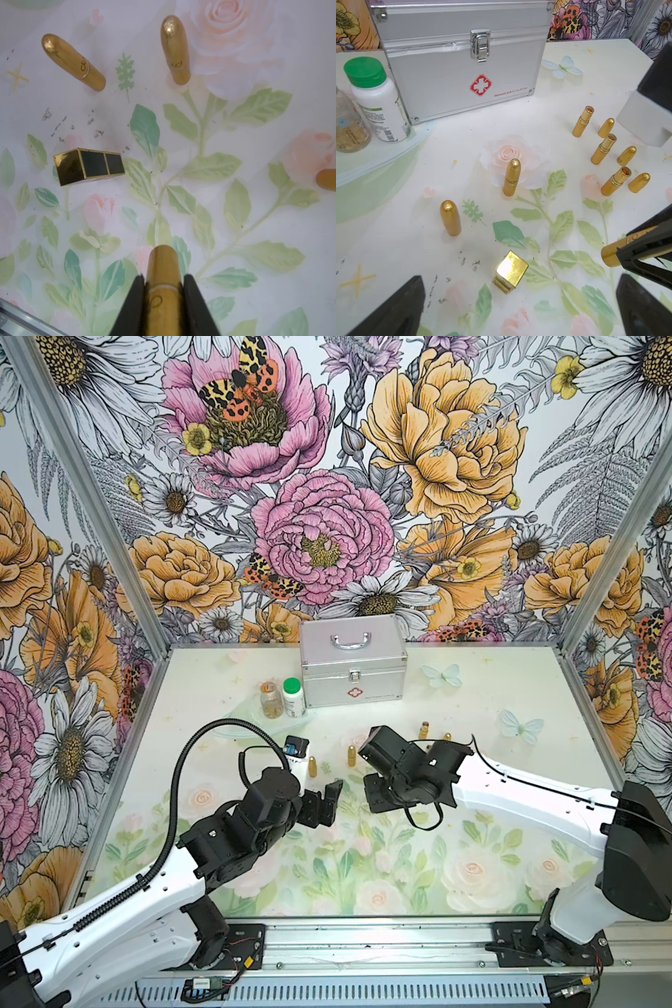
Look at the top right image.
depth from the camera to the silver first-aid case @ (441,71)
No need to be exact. About 302 millimeters
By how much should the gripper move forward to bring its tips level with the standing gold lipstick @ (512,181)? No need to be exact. About 179 millimeters
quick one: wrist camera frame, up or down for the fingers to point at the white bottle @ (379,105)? Up
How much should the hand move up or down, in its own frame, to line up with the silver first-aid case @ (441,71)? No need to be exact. Up: 80 millimeters
